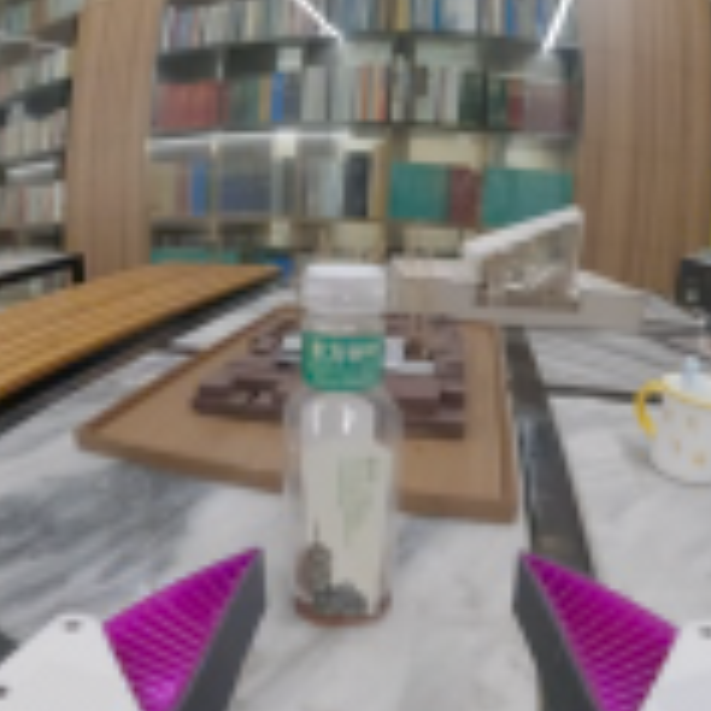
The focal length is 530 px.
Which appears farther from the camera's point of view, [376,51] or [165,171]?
[165,171]

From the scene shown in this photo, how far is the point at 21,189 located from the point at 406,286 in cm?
326.9

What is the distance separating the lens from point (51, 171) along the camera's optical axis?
287.3 cm

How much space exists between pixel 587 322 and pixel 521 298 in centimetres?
15.8

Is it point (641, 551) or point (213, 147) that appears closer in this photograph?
point (641, 551)

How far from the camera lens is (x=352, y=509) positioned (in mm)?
263

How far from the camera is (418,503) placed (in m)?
0.406

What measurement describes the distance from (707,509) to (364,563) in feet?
1.119

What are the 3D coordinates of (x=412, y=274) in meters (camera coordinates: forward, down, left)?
(1.058, -0.166, -0.115)

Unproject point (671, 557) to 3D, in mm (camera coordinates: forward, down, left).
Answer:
(336, 159, -245)

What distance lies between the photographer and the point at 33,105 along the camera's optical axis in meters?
2.778

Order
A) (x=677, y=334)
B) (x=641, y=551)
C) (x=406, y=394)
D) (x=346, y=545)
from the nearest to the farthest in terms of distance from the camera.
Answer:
(x=346, y=545) → (x=641, y=551) → (x=406, y=394) → (x=677, y=334)

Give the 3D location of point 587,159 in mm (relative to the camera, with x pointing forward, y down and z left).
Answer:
(2207, -938, -1087)

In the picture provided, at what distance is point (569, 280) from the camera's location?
101.4 cm

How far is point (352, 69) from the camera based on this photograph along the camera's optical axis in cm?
233.0

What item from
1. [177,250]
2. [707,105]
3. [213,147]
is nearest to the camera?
[707,105]

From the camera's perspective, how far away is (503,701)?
0.228 metres

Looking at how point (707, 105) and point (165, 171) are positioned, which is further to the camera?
point (165, 171)

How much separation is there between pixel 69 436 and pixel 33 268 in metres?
1.761

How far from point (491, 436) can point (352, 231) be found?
2.193 m

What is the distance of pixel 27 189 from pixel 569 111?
3360 mm

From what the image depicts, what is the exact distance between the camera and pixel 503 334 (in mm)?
954

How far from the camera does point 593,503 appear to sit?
41.8 cm
